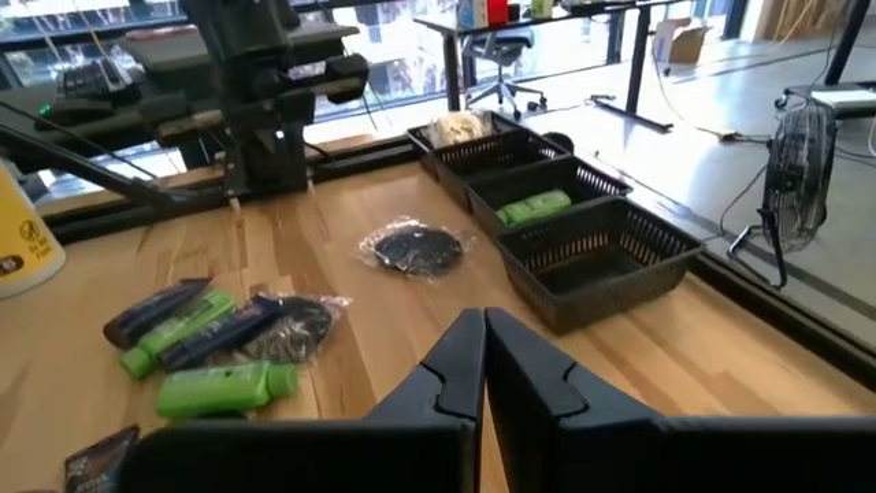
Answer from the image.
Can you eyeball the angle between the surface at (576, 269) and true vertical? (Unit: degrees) ~87 deg.
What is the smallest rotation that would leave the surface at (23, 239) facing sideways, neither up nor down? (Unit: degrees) ~2 deg.
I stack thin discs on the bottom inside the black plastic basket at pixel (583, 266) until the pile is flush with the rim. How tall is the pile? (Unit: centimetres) ~5.2 cm.
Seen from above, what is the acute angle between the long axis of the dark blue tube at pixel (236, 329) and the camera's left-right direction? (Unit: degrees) ~53 deg.
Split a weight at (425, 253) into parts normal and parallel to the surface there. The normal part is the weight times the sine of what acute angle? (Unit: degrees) ~89 deg.
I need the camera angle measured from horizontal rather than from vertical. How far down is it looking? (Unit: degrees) ~35 deg.
